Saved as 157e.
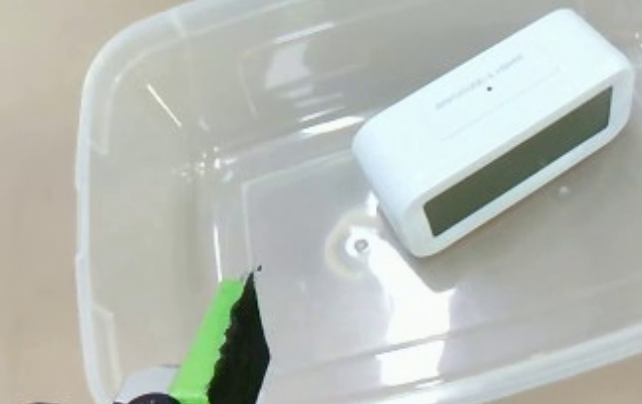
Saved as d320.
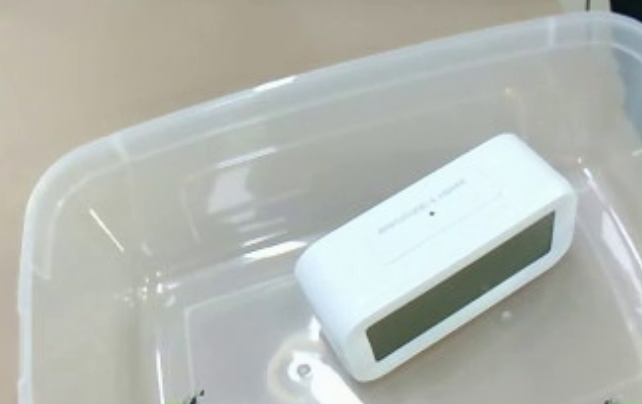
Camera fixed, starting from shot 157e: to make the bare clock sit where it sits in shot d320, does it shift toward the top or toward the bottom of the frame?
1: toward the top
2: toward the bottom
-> 2
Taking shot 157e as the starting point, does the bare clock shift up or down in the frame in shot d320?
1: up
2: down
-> 2
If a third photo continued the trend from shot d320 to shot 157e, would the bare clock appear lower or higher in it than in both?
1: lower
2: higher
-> 2
